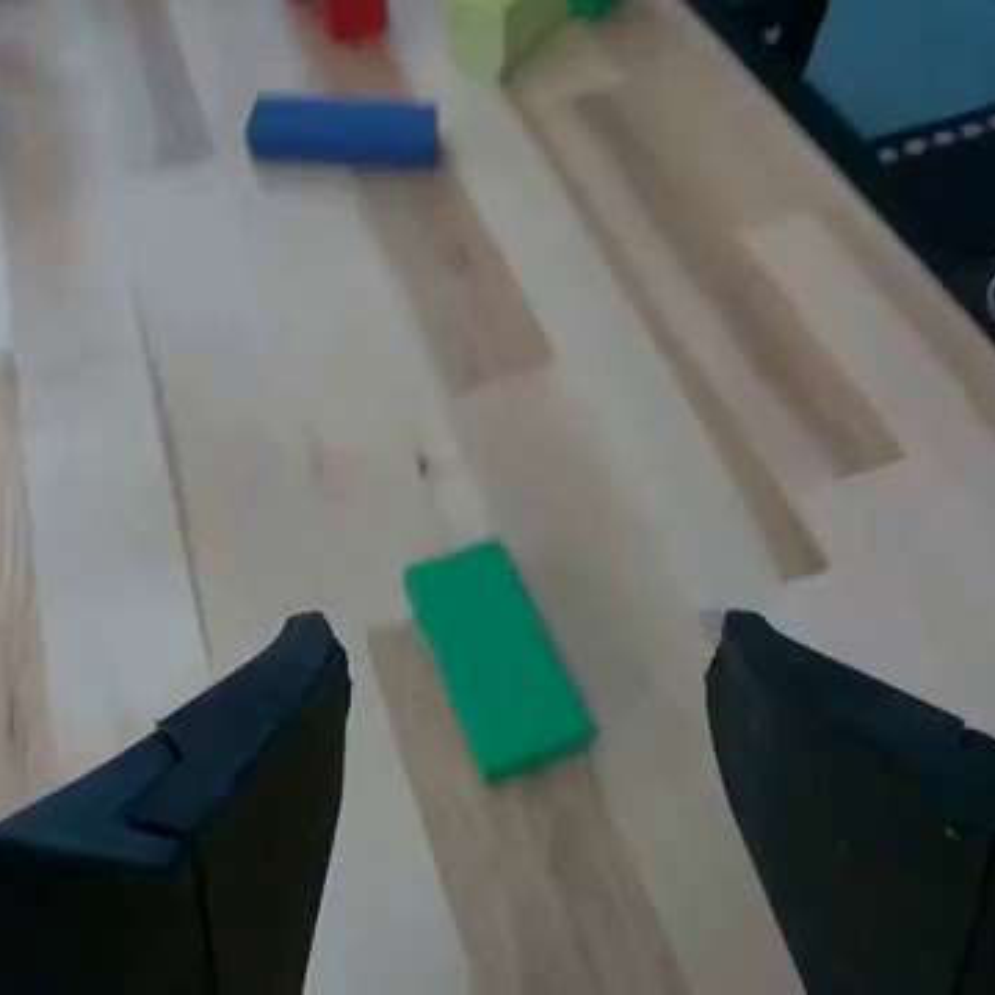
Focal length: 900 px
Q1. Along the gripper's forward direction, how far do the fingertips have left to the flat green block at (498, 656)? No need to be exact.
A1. 4 in

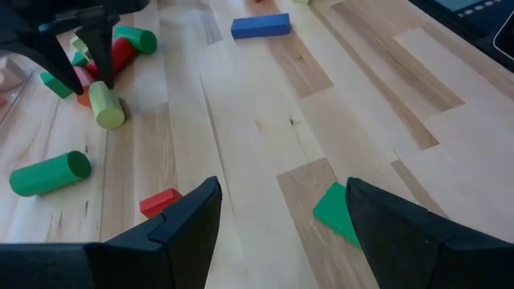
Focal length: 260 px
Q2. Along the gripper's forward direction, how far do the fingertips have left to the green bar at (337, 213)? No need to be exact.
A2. 2 in

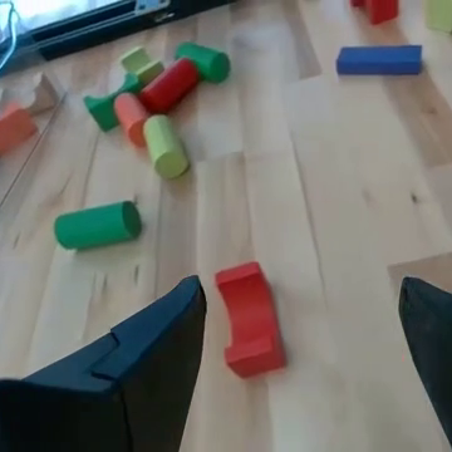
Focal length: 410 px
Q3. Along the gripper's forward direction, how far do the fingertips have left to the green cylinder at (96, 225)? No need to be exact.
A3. 8 in

